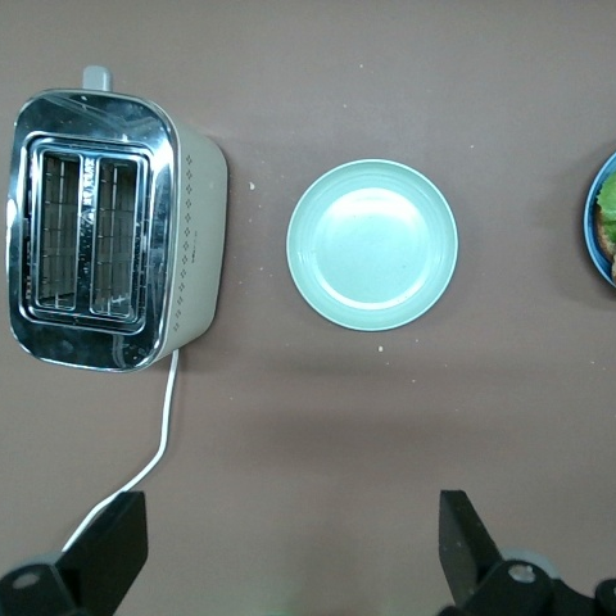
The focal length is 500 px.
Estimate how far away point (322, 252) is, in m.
0.603
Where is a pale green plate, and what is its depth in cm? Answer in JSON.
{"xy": [297, 245], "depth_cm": 59.4}
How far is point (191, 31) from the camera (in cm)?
58.2
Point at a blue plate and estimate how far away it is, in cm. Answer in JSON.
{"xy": [590, 222], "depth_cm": 56.8}
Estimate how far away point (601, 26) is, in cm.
54.9
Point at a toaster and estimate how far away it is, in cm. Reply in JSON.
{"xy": [104, 231], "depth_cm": 45.6}
